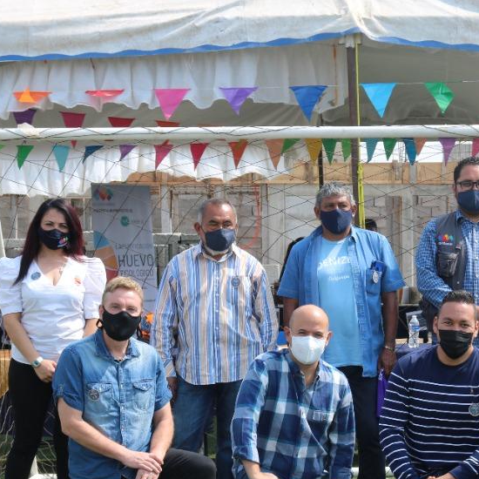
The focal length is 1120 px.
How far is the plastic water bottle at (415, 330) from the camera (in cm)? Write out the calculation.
Edge pixels: (415, 312), (415, 348)
True size ≈ 23.0 cm
Apparent size = 348 - 312 = 36 px
Distance from the camera = focal length × true size / apparent size = 1120 × 23.0 / 36 = 715.6 cm
